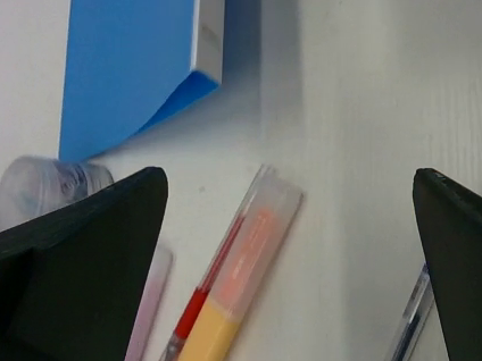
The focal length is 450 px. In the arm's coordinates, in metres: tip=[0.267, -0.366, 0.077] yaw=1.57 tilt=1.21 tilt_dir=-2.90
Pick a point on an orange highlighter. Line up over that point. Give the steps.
Orange highlighter: pixel (240, 288)
Spot straight below the gripper: (381, 199)
Gap right in the image ≈ -0.075 m
Gap up in the image ≈ -0.043 m
Image right, in the arm's axes = (cos(yaw), sin(yaw)) = (cos(1.57), sin(1.57)) = (0.001, 1.000)
Image up, in the arm's axes = (-sin(yaw), cos(yaw)) = (-1.000, 0.001)
Move = gap right × image right + gap up × image up = -0.075 × (0.001, 1.000) + (-0.043) × (-1.000, 0.001) = (0.043, -0.075) m
New position = tip + move = (0.267, -0.366) + (0.043, -0.075) = (0.310, -0.441) m
Distance to move = √(0.043² + (-0.075)²) = 0.086 m
Lined up already (within 0.02 m)? 0.086 ≥ 0.02, so no
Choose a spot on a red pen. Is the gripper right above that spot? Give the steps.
Red pen: pixel (191, 313)
Spot straight below the gripper: (381, 199)
Gap right in the image ≈ -0.115 m
Gap up in the image ≈ -0.059 m
Image right, in the arm's axes = (cos(yaw), sin(yaw)) = (cos(1.57), sin(1.57)) = (0.001, 1.000)
Image up, in the arm's axes = (-sin(yaw), cos(yaw)) = (-1.000, 0.001)
Move = gap right × image right + gap up × image up = -0.115 × (0.001, 1.000) + (-0.059) × (-1.000, 0.001) = (0.059, -0.115) m
New position = tip + move = (0.267, -0.366) + (0.059, -0.115) = (0.326, -0.481) m
Distance to move = √(0.059² + (-0.115)²) = 0.129 m
Lined up (within 0.02 m)? 0.129 ≥ 0.02, so no
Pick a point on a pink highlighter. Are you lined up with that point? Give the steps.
Pink highlighter: pixel (144, 330)
Spot straight below the gripper: (381, 199)
Gap right in the image ≈ -0.157 m
Gap up in the image ≈ -0.073 m
Image right, in the arm's axes = (cos(yaw), sin(yaw)) = (cos(1.57), sin(1.57)) = (0.001, 1.000)
Image up, in the arm's axes = (-sin(yaw), cos(yaw)) = (-1.000, 0.001)
Move = gap right × image right + gap up × image up = -0.157 × (0.001, 1.000) + (-0.073) × (-1.000, 0.001) = (0.073, -0.157) m
New position = tip + move = (0.267, -0.366) + (0.073, -0.157) = (0.340, -0.523) m
Distance to move = √(0.073² + (-0.157)²) = 0.173 m
Lined up (within 0.02 m)? 0.173 ≥ 0.02, so no
